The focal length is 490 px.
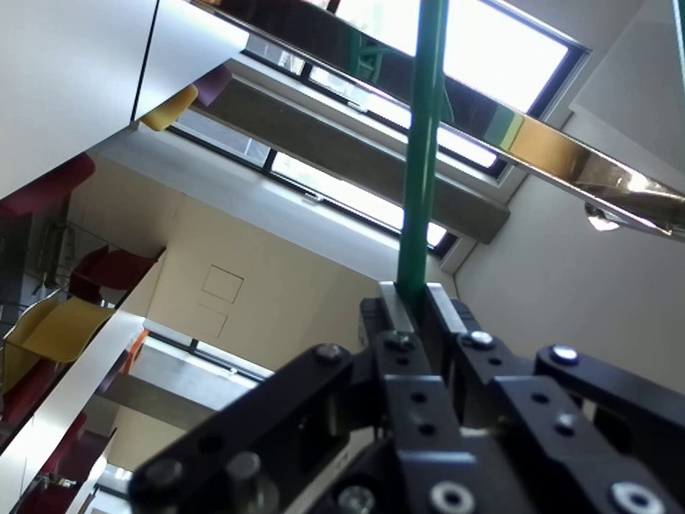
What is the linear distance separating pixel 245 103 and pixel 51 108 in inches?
85.18

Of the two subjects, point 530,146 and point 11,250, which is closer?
point 530,146

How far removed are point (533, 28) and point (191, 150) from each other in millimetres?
2521

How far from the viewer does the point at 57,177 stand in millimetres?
1426

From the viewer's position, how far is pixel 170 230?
131.88 inches

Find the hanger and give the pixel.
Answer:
(424, 143)

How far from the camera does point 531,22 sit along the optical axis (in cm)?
320.7

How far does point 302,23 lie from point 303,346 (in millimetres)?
3544

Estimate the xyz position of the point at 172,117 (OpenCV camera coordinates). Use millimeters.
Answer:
(-756, -619, 2123)

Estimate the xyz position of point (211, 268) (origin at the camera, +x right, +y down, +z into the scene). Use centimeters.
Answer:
(-94.5, 8.5, 346.3)

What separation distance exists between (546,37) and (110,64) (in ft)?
9.408

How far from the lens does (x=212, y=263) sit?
344.3 centimetres

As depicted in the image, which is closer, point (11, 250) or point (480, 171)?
point (11, 250)

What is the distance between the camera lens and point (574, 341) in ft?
7.204

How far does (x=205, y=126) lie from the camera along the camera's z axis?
3805 mm

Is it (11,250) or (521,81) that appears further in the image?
(521,81)

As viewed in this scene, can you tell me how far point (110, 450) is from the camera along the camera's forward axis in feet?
16.134

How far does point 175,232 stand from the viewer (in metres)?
3.351
